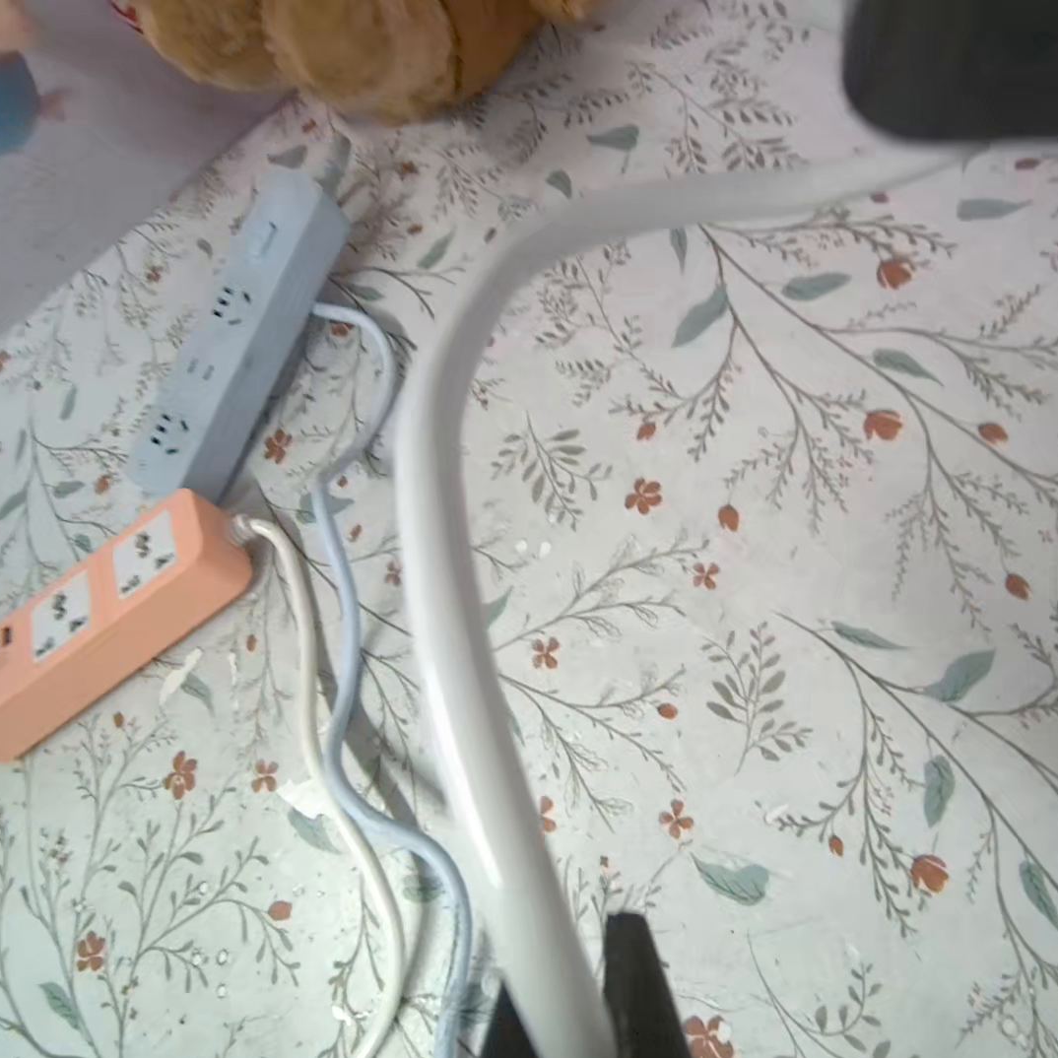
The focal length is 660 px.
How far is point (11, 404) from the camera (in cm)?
43.3
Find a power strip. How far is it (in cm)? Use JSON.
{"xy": [214, 391], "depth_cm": 34.1}
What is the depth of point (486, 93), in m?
0.414
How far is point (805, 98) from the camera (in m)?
0.351
